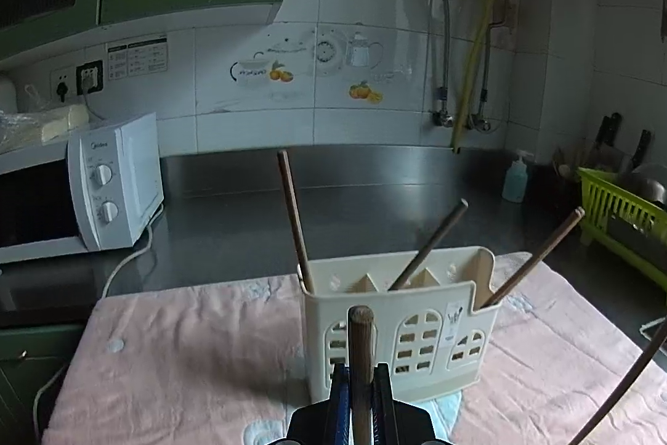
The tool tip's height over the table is 0.20 metres.
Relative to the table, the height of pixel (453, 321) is 0.10 metres.
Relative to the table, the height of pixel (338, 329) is 0.11 metres.
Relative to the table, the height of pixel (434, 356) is 0.06 metres.
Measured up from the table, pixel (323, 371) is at 0.06 metres.
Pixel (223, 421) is 0.00 metres above the table.
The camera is 0.29 metres above the table.
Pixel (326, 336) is 0.10 metres above the table.
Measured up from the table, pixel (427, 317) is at 0.11 metres.
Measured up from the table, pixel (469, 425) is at 0.00 metres.
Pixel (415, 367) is 0.05 metres above the table.
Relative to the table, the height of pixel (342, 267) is 0.13 metres.
